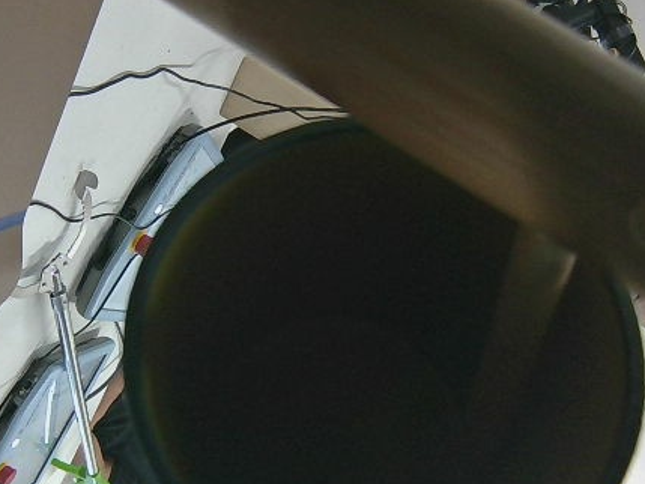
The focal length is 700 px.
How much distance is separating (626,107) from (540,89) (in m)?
0.011

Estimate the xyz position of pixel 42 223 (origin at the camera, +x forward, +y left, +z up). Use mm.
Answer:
(716, 293, 20)

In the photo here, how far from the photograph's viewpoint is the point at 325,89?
0.103 metres

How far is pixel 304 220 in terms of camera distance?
0.139 m

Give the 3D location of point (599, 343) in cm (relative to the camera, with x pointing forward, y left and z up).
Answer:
(11.3, -4.4, -1.6)

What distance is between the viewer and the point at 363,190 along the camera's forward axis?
0.444 feet

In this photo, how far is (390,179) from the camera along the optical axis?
0.437 ft

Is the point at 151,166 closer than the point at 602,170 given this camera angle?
No

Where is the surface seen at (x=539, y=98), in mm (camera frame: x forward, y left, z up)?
(92, -27, 18)

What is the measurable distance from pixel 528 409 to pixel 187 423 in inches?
2.53

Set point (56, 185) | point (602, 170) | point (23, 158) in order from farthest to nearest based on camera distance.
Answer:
point (56, 185) > point (23, 158) > point (602, 170)

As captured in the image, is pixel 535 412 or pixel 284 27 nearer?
pixel 284 27

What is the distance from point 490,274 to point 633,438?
0.046m

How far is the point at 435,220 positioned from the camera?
141 millimetres

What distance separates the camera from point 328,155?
0.126 m

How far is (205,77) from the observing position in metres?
0.913

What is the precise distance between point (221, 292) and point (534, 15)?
7.7 centimetres

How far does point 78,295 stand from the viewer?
0.902m

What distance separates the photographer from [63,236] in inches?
30.67

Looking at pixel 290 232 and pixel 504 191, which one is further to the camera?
pixel 290 232

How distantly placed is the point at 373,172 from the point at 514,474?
6.1cm

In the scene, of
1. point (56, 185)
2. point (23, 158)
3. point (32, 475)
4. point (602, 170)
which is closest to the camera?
point (602, 170)

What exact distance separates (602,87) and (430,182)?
0.045 metres
